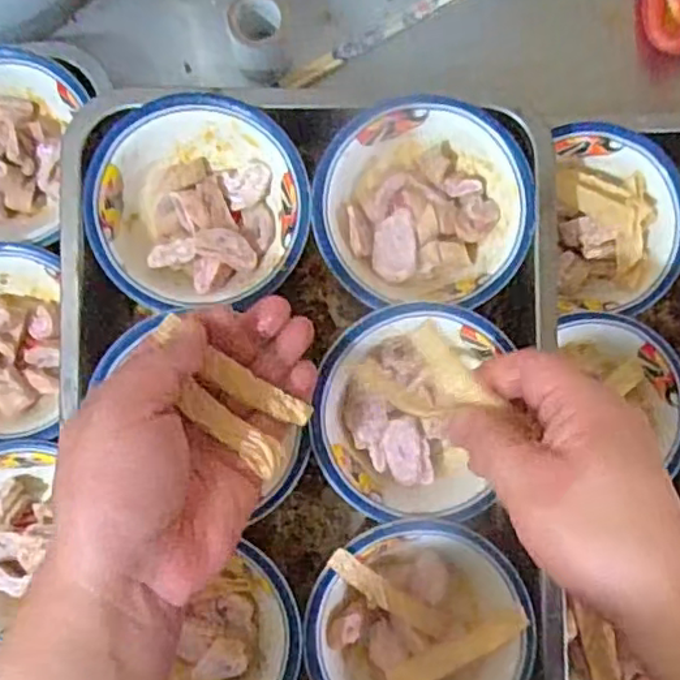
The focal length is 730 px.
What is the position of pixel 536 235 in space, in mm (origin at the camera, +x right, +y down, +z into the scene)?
(115, -62, 432)

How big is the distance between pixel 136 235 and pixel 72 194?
4.3 cm

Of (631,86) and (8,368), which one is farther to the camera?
(631,86)

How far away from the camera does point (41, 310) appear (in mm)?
486

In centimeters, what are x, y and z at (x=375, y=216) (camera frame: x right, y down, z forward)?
(2.2, -7.7, 45.7)

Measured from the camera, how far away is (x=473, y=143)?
1.460ft

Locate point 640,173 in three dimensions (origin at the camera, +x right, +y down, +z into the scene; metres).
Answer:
(0.195, -0.108, 0.476)

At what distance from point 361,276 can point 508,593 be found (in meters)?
0.202

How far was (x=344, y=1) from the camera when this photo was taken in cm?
52.3

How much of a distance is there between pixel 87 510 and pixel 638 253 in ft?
1.197

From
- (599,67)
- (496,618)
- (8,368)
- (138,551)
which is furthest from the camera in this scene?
(599,67)

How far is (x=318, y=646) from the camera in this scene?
0.413m

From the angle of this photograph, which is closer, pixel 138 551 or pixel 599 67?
pixel 138 551

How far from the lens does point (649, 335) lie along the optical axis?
1.516ft

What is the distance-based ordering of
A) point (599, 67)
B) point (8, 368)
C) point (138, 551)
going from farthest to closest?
point (599, 67) → point (8, 368) → point (138, 551)

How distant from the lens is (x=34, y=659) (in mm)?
279

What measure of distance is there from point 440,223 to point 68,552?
27.6 centimetres

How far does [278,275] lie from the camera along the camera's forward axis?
42.7 cm

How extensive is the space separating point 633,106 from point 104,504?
17.75 inches

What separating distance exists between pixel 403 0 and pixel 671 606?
1.398 ft

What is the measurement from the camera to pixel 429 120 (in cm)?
44.9

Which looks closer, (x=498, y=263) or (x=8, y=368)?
(x=498, y=263)

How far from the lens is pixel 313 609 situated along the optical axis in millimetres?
415
